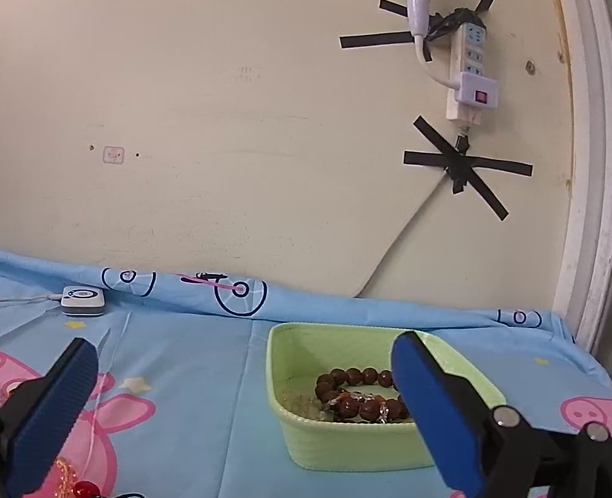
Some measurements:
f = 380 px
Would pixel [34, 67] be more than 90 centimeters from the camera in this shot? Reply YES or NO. NO
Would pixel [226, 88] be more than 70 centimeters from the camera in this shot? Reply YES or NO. NO
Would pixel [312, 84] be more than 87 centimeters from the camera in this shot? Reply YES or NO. NO
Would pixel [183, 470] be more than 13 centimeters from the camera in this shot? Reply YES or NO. YES
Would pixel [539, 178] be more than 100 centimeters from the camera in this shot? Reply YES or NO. NO
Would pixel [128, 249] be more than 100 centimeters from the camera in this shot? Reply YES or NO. NO
